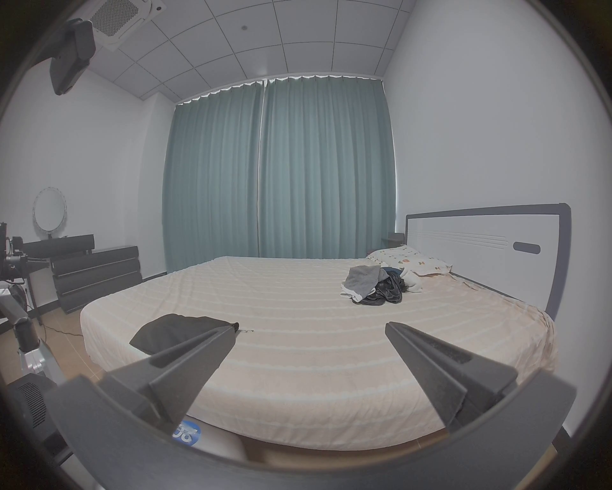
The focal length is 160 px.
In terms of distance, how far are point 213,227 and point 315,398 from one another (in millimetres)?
2258

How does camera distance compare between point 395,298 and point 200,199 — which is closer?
point 395,298

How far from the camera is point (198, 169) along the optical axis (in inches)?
76.57

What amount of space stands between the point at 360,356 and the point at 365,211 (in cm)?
178.9

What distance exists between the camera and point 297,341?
44.4cm

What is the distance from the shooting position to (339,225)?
1946 mm

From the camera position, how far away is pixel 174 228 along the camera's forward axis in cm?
206.9

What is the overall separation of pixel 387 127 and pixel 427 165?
1000 mm

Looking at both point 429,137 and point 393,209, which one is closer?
point 429,137

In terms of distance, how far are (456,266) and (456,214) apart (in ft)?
1.14

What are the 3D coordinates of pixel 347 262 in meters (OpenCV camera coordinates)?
(0.387, 0.155, 1.485)

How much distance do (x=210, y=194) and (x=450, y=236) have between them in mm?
2597

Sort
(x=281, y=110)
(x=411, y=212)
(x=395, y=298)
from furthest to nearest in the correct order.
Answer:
(x=281, y=110), (x=411, y=212), (x=395, y=298)

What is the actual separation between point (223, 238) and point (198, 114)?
2013 millimetres

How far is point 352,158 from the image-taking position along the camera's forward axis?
5.995 ft

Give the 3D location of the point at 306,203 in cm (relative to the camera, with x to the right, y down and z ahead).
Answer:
(0.9, -49.6, 193.7)

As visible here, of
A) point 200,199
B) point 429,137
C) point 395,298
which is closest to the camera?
point 395,298

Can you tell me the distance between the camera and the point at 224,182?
1.95 metres

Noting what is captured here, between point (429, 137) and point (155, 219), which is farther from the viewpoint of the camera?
point (155, 219)

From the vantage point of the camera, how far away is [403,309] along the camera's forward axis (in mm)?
585

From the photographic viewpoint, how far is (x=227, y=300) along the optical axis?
693mm

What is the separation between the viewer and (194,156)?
192.1cm

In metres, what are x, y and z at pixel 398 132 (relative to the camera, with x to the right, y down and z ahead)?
(1.105, -1.349, 1.576)
